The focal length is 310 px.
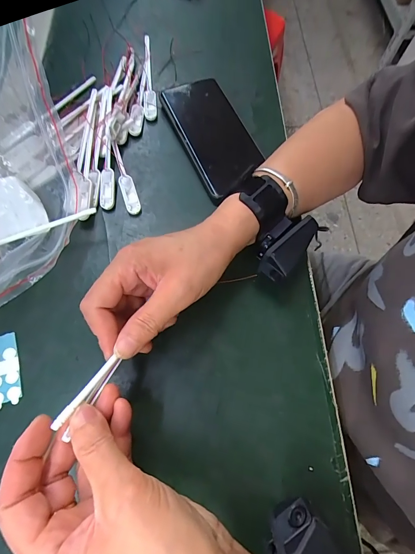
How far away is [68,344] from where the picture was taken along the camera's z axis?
0.895 feet

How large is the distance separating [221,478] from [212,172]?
282mm

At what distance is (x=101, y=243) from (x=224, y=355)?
16.2cm

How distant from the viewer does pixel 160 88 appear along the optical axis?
0.386 meters

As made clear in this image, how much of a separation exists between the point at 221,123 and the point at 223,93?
46 millimetres

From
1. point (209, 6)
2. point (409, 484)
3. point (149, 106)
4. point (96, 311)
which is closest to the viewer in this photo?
point (96, 311)

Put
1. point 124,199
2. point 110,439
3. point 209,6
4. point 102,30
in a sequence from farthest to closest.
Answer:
1. point 209,6
2. point 102,30
3. point 124,199
4. point 110,439

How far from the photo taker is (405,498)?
23.7 centimetres

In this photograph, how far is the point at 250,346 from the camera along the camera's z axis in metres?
0.279

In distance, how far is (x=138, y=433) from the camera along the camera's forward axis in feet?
0.817

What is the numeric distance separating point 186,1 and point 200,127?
0.265 m

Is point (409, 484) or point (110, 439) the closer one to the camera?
point (110, 439)

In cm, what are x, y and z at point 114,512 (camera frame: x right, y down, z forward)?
(-4.6, 11.5, 15.3)

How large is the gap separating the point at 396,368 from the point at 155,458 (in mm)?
204

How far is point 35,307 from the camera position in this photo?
28.2 centimetres

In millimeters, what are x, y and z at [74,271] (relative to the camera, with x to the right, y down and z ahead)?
(-127, -5, 300)

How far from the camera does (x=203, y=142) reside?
1.144 ft

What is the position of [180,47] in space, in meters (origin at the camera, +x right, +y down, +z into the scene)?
(-0.037, -0.311, 0.426)

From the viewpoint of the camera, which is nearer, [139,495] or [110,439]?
[139,495]

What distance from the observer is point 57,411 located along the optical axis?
253mm

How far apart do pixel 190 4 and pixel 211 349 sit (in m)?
0.509

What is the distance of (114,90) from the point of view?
1.236ft

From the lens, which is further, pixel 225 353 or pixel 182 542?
pixel 225 353
